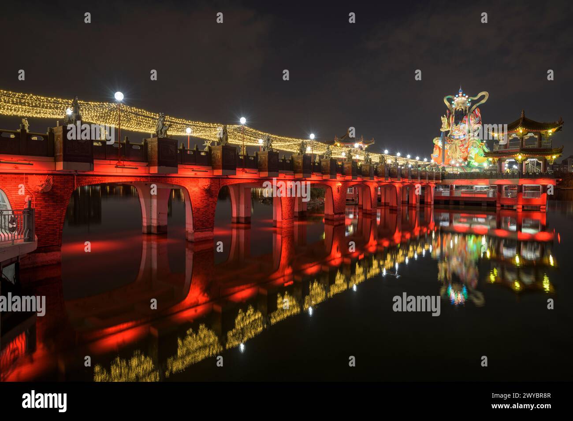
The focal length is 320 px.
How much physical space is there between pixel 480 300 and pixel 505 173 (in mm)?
42130

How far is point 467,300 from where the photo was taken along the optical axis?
1009 cm

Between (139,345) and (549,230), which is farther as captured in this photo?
(549,230)

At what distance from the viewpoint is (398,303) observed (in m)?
9.91

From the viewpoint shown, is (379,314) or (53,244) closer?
(379,314)

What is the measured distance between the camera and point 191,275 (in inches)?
492

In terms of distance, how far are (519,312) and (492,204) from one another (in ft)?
148

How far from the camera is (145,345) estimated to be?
7.07m

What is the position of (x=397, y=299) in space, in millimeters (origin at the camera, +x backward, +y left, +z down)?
(-10242, -3533, 2819)

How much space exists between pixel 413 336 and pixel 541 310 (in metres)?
4.58

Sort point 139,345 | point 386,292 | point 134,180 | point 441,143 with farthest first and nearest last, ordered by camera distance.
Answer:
point 441,143 → point 134,180 → point 386,292 → point 139,345

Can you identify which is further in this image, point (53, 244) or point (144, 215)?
point (144, 215)

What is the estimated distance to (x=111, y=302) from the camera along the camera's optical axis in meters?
9.62

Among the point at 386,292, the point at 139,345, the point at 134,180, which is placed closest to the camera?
the point at 139,345

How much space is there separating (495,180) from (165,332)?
1938 inches

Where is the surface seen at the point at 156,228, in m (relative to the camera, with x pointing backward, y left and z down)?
(-20.11, 8.09, 1.14)

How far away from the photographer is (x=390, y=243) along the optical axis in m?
19.5

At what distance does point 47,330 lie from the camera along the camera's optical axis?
7.72m

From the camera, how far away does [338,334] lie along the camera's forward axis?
25.7ft

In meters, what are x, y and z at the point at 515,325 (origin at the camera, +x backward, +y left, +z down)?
(-8.31, -5.90, 2.96)

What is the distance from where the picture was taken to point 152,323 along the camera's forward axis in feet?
26.9

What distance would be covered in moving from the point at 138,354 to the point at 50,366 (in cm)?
155

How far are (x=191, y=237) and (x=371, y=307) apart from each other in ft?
37.8
